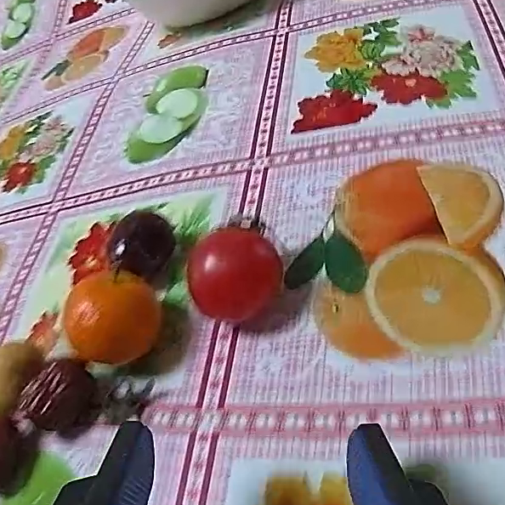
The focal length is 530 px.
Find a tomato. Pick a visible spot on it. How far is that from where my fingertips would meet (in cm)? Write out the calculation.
Where the fingertips would meet: at (249, 444), depth ≈ 12.9 cm
Tomato: at (233, 269), depth ≈ 16.9 cm
Forward = object depth - fingertip depth = 16.9 - 12.9 = 4.0 cm
Right of the fingertips ≈ -0.5 cm
Down from the fingertips ≈ -4.6 cm
Straight-line distance = √(forward² + right² + down²) = √(4.0² + (-0.5)² + (-4.6)²) = 6.1 cm
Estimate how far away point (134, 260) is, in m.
0.203
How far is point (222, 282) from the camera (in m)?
0.170
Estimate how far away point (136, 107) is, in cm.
30.7
